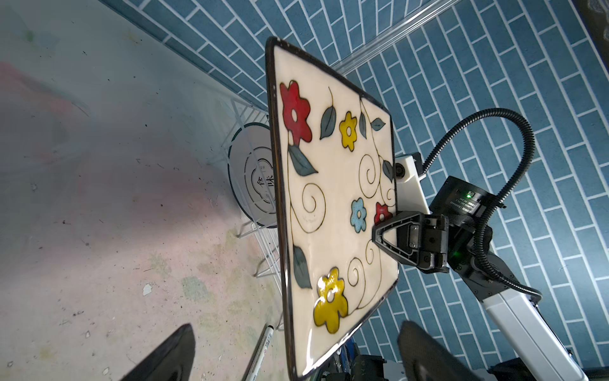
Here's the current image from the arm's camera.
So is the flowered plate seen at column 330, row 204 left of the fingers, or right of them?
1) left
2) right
2
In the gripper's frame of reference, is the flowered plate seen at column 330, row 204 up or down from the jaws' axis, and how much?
13 millimetres up
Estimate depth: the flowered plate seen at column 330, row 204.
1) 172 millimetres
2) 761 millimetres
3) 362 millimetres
1
